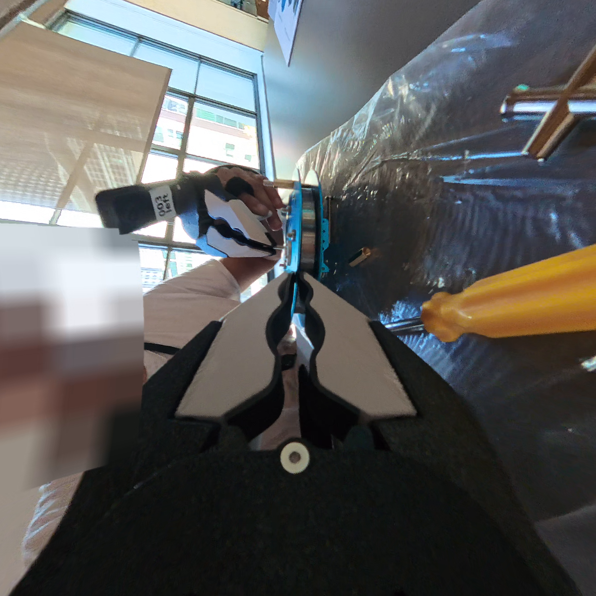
### I want to know how far the disc near (x=296, y=209) is from the camera.
~0.160 m

### Does the camera see the spot at pixel (x=23, y=174) from a shorter distance than the spot at pixel (x=156, y=213)?
no

### how far between the loose brass standoff near (x=363, y=256) and the disc near (x=296, y=209)
~0.052 m

